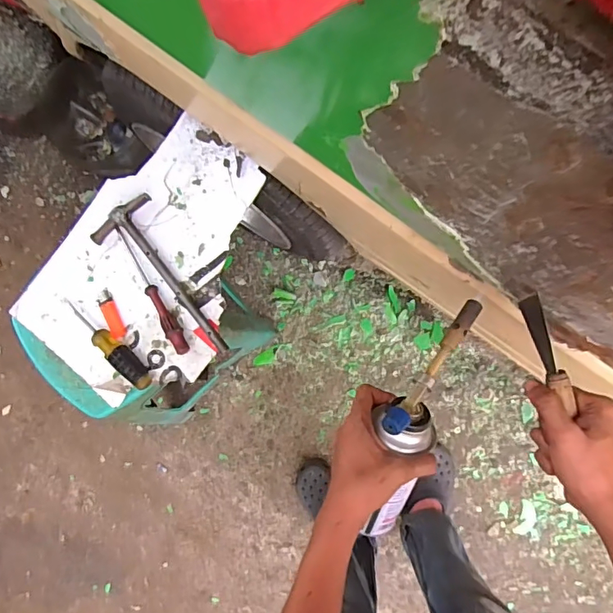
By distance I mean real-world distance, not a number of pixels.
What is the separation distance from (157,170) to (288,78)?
0.22 metres

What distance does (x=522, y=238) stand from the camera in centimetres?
37.1

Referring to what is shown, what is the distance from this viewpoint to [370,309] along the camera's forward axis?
45.26 inches

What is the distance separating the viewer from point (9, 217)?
3.888 ft

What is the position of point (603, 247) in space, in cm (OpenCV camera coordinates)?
(18.1, -3.4, 31.8)

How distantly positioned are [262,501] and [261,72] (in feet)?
3.00

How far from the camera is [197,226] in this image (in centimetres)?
69.6

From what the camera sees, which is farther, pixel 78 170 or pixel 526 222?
pixel 78 170

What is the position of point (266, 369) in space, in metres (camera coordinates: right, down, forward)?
(-0.098, 0.153, 1.151)

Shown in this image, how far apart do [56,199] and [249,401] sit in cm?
69.2

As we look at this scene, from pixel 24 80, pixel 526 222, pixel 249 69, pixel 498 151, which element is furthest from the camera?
pixel 24 80

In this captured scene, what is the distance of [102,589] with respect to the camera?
1127 millimetres

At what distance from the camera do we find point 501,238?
1.287 ft

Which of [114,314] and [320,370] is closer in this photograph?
[114,314]

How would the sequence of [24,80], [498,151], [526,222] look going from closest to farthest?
1. [498,151]
2. [526,222]
3. [24,80]

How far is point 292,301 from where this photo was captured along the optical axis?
115.7cm

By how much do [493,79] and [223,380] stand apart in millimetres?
990

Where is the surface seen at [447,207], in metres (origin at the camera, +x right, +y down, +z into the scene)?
(0.109, -0.076, 0.399)

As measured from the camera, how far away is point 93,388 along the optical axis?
683 millimetres

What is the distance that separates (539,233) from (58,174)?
1.17 meters

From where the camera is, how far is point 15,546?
3.734 feet

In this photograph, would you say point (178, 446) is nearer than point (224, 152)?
No

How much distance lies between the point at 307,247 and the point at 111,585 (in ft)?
3.23
